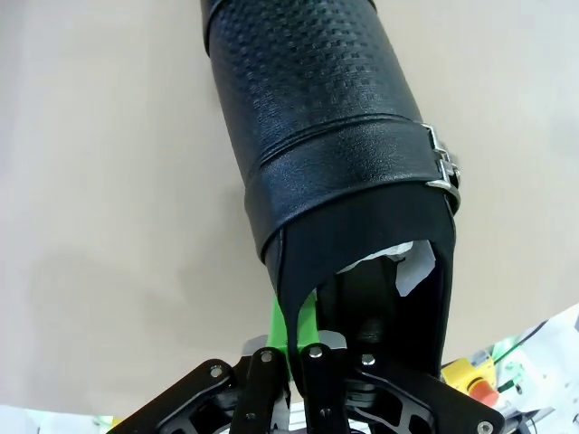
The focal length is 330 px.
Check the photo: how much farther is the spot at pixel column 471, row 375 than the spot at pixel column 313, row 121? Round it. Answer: 11 inches more distance.
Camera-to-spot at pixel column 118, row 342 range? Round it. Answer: Somewhere near 8 inches.
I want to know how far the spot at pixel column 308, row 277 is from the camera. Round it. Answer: 4 inches from the camera.
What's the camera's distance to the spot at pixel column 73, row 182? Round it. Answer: About 6 inches.
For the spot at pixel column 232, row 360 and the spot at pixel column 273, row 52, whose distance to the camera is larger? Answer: The spot at pixel column 232, row 360 is further away.
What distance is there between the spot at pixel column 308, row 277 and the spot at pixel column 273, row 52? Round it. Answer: 3 inches or so.
